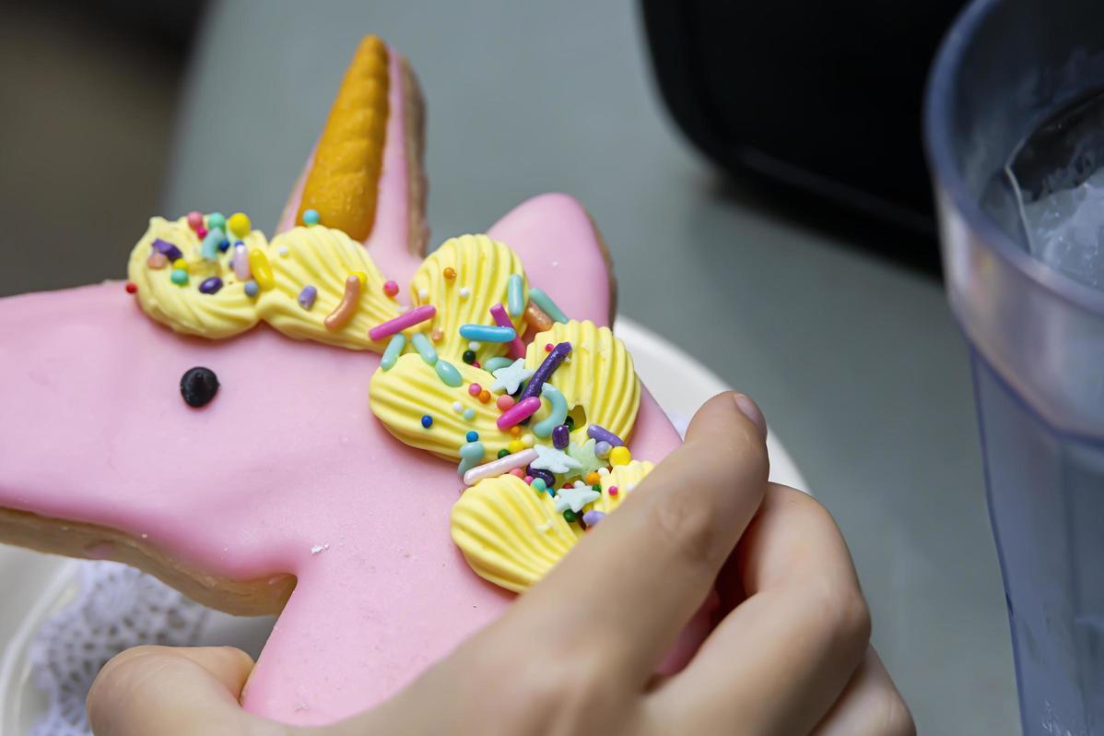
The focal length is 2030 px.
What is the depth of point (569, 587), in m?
0.24
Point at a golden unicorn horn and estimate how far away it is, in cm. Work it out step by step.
Pixel: (352, 147)
Endpoints: (336, 225), (374, 36)
Size in pixels = √((374 - 336)² + (225 - 36)²) = 193 px
Actual size ≈ 2.8 cm
Depth = focal length × actual size / size in pixels = 2030 × 2.8 / 193 = 29.5 cm
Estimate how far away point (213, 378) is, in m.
0.28
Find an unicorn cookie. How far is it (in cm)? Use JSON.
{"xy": [309, 411], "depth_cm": 27.4}
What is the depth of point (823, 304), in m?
0.37
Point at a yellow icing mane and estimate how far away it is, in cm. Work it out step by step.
Pixel: (426, 368)
Endpoints: (153, 221), (633, 486)
Size in pixels = √((633 - 153)² + (486 - 221)²) = 548 px
Actual size ≈ 7.3 cm
Depth = focal length × actual size / size in pixels = 2030 × 7.3 / 548 = 27.0 cm
